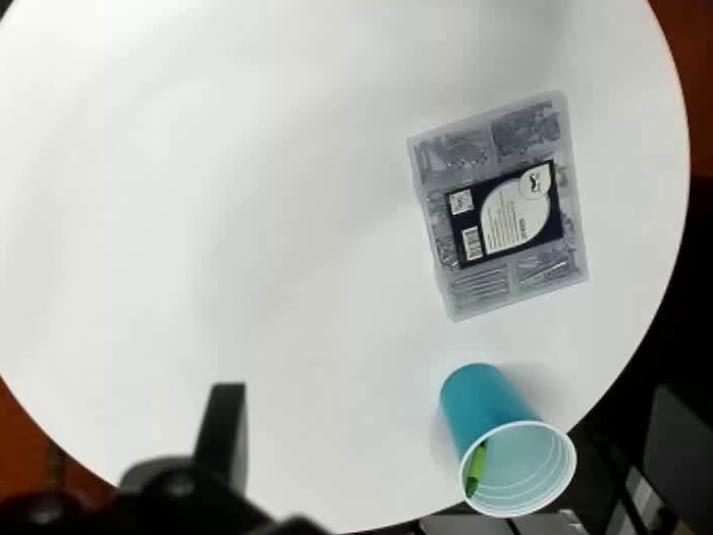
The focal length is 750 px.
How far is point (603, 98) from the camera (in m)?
0.571
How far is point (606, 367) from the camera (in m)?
0.691
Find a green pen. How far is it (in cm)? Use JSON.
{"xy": [478, 455], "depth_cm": 61.8}
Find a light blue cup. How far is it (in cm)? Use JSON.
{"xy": [528, 475], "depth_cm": 63.5}
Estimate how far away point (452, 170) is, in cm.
58.2
